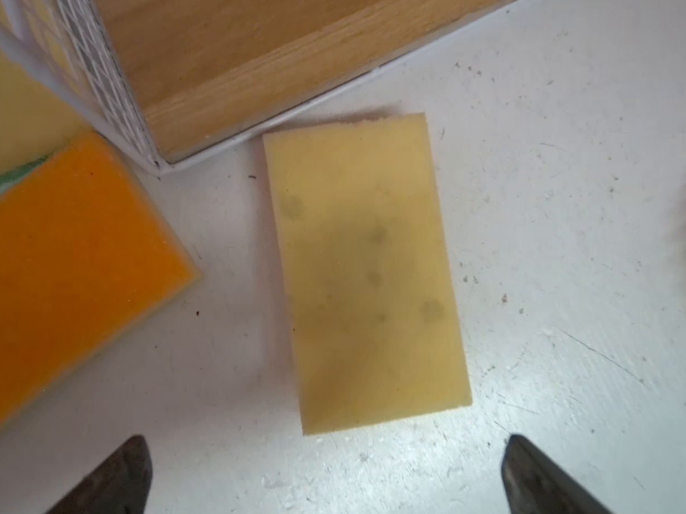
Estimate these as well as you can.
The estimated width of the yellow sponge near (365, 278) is 70 mm.
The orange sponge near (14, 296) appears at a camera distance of 146 mm.
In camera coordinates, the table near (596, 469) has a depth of 171 mm.
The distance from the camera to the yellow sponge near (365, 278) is 155 mm.
